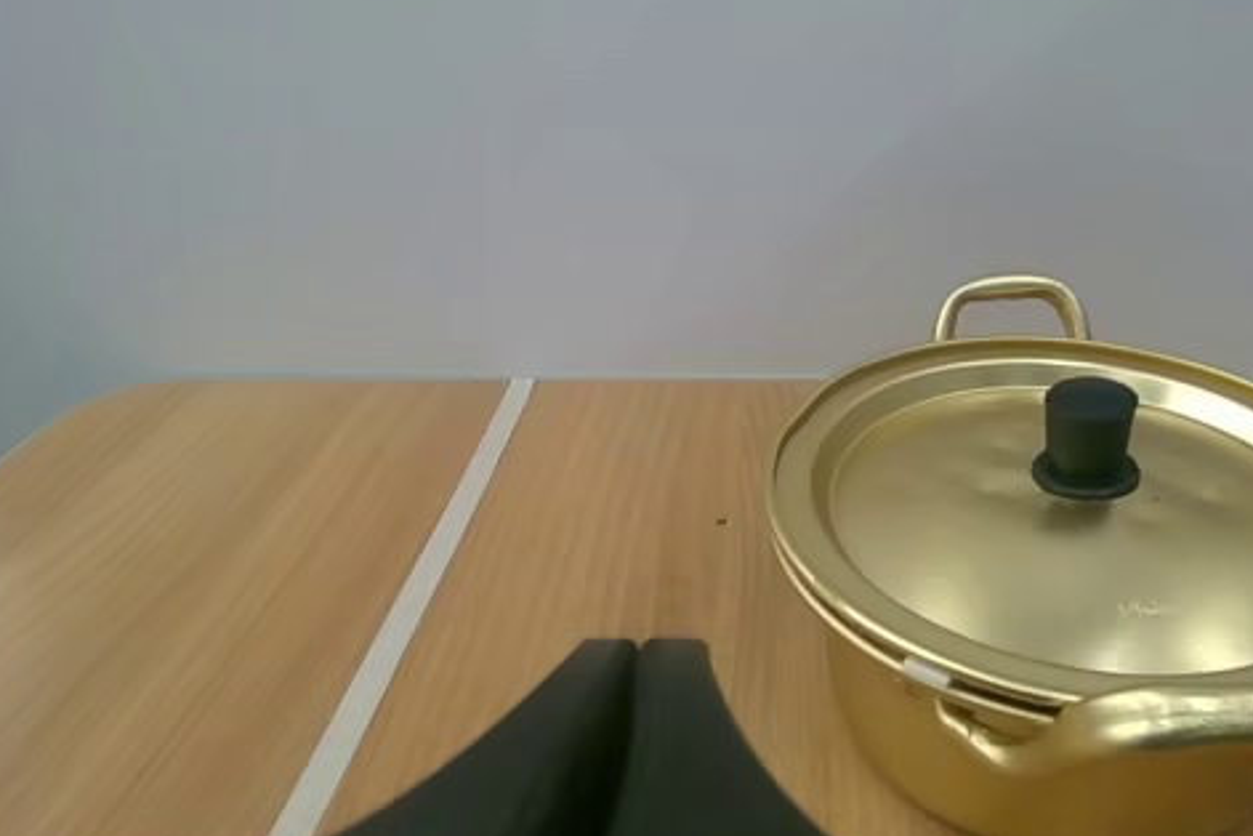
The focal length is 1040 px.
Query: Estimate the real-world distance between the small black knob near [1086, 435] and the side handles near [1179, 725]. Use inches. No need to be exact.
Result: 3 inches
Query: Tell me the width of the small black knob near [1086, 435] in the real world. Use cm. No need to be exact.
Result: 2 centimetres
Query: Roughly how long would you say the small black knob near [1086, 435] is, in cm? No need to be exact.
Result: 3 centimetres
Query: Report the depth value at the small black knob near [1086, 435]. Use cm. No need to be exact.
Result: 26 centimetres
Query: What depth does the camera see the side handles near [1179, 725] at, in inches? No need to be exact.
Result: 8 inches
